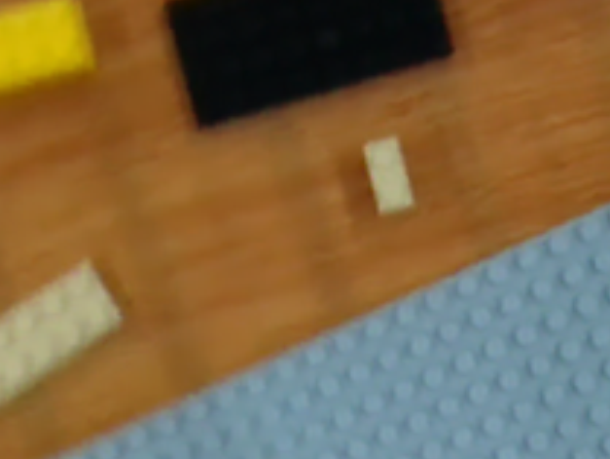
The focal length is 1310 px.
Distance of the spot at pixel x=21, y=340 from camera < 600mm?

Yes

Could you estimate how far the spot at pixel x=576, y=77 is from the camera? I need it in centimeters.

31cm

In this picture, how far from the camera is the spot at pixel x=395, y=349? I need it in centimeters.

32cm

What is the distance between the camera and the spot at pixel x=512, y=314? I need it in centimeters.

31cm

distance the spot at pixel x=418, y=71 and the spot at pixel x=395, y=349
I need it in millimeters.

67mm

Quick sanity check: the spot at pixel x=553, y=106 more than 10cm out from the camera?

Yes

